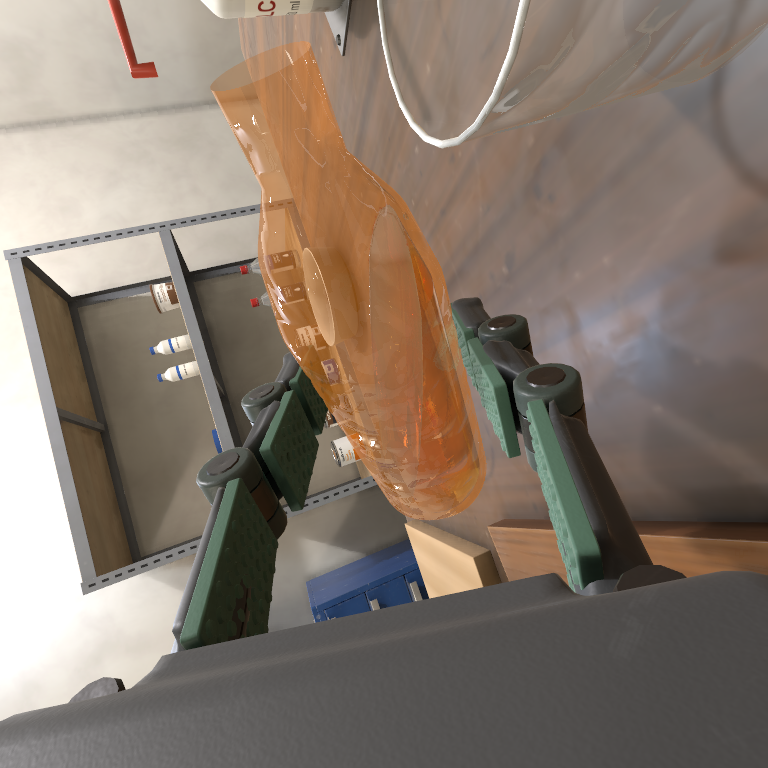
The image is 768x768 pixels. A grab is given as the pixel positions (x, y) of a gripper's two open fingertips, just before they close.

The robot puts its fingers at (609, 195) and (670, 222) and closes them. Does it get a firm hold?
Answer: No

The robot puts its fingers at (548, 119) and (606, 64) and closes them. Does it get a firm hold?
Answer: No

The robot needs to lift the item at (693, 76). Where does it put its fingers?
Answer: [[704, 19], [737, 108]]

